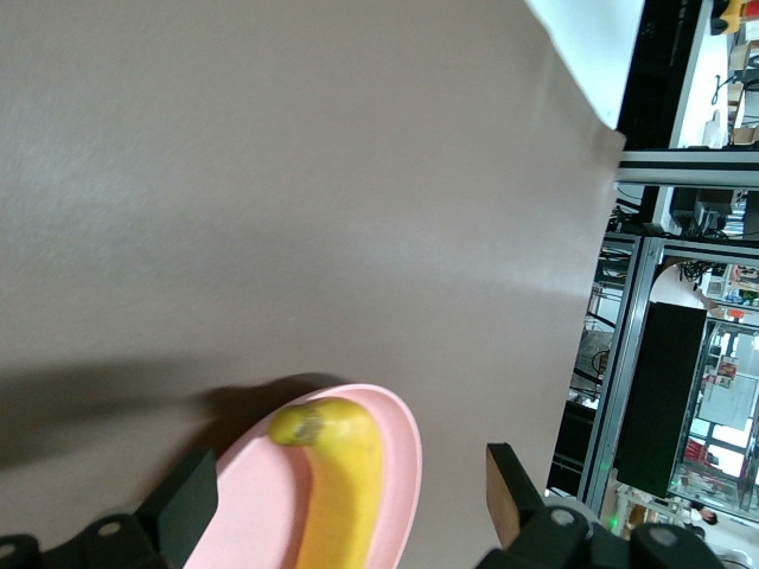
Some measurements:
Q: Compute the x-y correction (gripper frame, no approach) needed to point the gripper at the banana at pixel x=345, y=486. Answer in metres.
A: left 0.007 m, then down 0.050 m
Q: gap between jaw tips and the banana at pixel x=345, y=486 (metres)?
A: ~0.082 m
